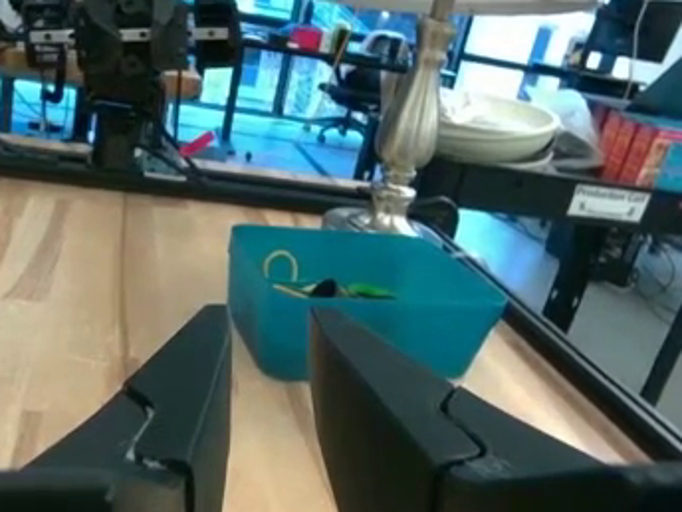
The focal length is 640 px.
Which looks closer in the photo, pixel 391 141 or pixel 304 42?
pixel 391 141

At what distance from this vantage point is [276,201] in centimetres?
77.8

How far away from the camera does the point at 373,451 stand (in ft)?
0.263

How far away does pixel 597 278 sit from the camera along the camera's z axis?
343.2cm

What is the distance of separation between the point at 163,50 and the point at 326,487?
368 millimetres

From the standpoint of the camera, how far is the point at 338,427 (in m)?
0.092

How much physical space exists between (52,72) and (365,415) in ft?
1.960

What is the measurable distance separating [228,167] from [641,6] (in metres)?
3.682

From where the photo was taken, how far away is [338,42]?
4097 mm

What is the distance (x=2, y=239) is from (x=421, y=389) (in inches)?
21.37

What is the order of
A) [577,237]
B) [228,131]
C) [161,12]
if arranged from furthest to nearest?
[228,131] > [577,237] > [161,12]

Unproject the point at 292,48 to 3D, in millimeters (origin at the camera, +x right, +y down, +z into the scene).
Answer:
(-320, -1347, 4170)

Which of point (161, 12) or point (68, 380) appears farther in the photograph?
point (161, 12)

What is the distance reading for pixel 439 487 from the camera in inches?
2.56

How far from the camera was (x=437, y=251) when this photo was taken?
0.569 metres

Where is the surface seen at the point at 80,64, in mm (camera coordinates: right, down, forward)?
(-222, -164, 520)

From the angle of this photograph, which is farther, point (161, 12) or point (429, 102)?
point (429, 102)

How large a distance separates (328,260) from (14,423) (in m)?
0.290

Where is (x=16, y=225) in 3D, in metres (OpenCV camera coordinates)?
(-0.300, -0.028, 0.560)

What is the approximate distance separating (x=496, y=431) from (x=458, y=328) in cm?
41.2

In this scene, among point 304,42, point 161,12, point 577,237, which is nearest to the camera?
point 161,12

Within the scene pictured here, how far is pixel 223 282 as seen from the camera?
0.558m

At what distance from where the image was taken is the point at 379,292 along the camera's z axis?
0.559 m
